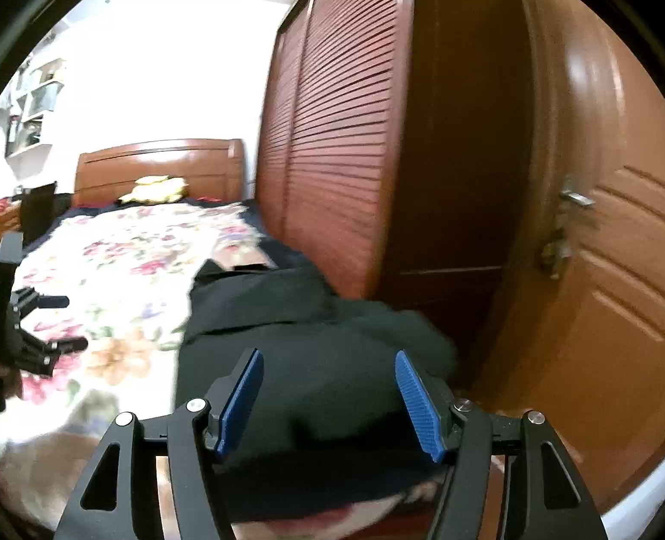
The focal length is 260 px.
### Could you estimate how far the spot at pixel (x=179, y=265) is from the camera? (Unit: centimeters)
67.2 cm

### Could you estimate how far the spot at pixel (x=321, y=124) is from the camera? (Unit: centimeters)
74.8 cm

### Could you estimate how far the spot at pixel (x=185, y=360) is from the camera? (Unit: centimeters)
20.9 cm

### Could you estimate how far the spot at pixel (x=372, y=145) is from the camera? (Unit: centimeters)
52.0 cm

